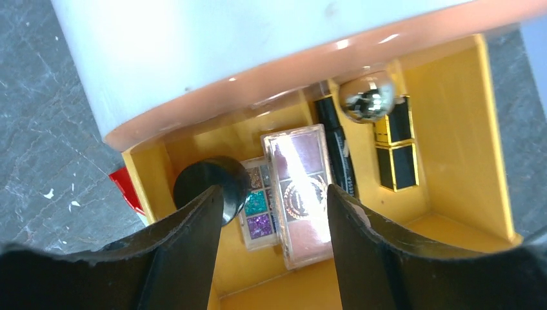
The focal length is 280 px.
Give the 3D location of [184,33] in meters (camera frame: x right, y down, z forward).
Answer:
(-0.023, -0.031, 0.069)

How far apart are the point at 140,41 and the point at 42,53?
28.1cm

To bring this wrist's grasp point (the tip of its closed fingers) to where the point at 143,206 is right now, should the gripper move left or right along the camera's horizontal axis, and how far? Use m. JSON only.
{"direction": "left", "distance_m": 0.065}

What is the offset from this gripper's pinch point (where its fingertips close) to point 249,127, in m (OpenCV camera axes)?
(-0.020, -0.040, 0.066)

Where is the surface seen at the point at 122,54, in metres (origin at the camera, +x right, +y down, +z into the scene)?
(-0.045, -0.029, 0.080)

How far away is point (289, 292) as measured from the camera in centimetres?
21.3

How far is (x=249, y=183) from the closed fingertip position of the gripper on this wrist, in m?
0.063

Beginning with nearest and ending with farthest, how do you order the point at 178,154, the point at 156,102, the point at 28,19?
1. the point at 156,102
2. the point at 178,154
3. the point at 28,19

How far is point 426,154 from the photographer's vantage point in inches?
9.45

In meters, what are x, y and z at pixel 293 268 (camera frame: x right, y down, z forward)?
(0.012, 0.086, 0.214)

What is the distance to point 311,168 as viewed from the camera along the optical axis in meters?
0.208

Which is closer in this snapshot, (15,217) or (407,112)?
(407,112)

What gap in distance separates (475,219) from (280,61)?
0.220 m

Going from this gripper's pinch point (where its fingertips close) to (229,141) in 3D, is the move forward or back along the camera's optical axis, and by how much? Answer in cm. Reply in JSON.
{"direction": "forward", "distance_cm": 6.3}

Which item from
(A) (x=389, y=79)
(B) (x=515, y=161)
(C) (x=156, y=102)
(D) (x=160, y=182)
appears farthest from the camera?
(B) (x=515, y=161)

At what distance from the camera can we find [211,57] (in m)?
0.069

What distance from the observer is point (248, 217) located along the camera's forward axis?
0.710 ft

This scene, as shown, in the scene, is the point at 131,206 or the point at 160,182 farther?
the point at 131,206

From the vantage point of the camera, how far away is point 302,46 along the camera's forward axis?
0.214ft

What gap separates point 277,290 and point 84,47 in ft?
0.654

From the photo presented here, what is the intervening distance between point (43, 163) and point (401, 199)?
0.349 metres

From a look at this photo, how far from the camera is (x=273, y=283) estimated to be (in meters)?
0.226

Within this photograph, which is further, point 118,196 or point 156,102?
point 118,196

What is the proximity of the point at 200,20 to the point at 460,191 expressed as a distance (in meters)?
0.229

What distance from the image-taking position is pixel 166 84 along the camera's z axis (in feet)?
0.245

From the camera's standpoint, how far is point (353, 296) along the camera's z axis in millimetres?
97

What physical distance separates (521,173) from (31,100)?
23.90 inches
